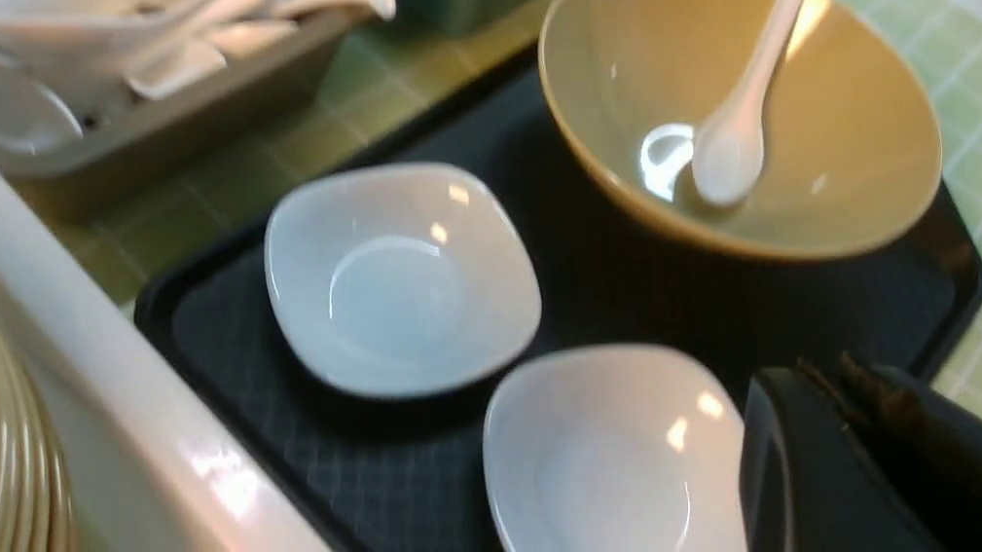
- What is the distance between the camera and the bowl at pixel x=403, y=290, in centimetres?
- About 43.9 cm
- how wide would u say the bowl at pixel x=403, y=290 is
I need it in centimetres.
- About 12.5 cm
